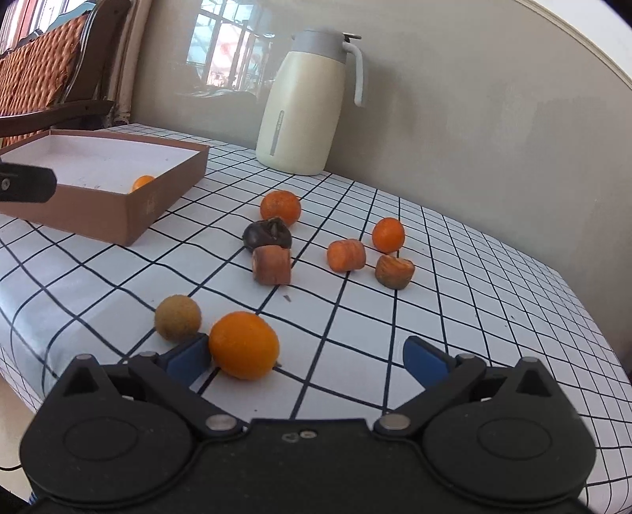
Q1. distance from camera to the round orange citrus fruit at (243, 345)?
A1. 12.2 centimeters

Q2. Find the distance between the brown round fruit at (177, 317) and the camera.
A2. 14.6 centimeters

Q3. Between the spot at pixel (441, 242) and the spot at pixel (183, 108), which is further from where the shot was taken?
A3. The spot at pixel (183, 108)

Q4. From where the camera sits, does the spot at pixel (285, 61) lie nearer than the spot at pixel (384, 128)? Write 1 for yes and 0 for no.
A4. 1

Q5. How far is the round orange citrus fruit at (243, 345) to the brown round fruit at (177, 317)?
A5. 5.0 centimeters

Q6. What depth would a depth sensor at the camera report for the spot at pixel (229, 224)?
A6. 28.8 centimeters

Q7. Find the depth of the spot at pixel (206, 240).
A7. 25.3 centimeters

